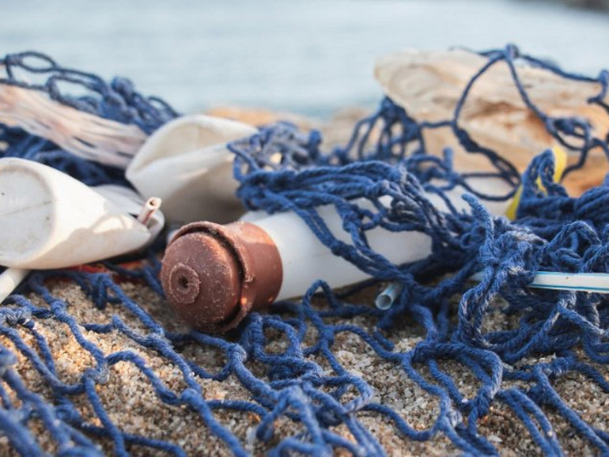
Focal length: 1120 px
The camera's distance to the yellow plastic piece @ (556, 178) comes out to 43.0 centimeters.
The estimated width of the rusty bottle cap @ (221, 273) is 3.9 centimeters.
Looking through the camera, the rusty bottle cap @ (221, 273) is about 35.6 centimeters away.
